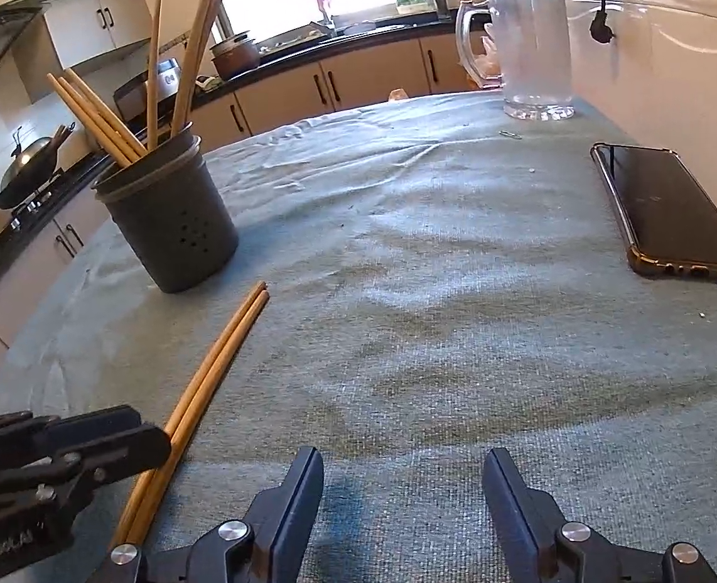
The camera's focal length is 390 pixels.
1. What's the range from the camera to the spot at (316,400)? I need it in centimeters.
15.6 centimeters
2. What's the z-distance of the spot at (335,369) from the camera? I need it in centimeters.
16.6 centimeters
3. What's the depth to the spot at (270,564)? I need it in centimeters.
6.1 centimeters
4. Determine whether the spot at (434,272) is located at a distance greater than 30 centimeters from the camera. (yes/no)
No
